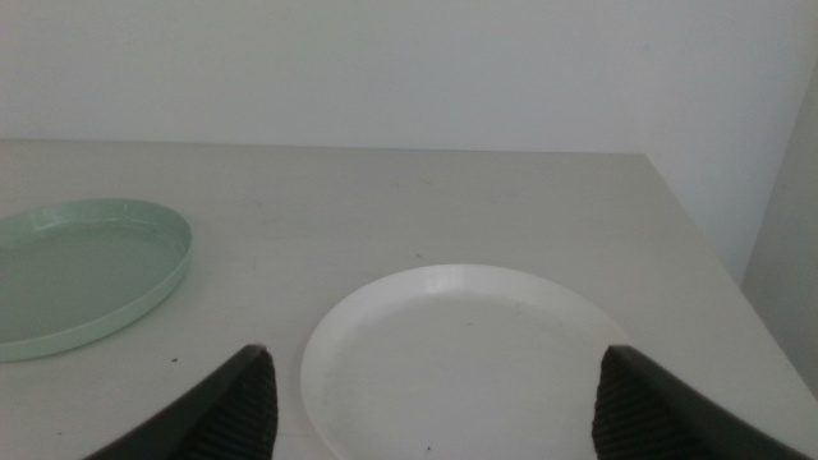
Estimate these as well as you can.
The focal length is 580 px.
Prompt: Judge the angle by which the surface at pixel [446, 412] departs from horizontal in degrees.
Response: 1°.

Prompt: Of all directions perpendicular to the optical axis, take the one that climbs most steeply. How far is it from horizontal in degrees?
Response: 61°.

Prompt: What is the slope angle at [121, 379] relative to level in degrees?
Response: 0°.

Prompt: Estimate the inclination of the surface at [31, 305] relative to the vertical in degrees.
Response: 89°.

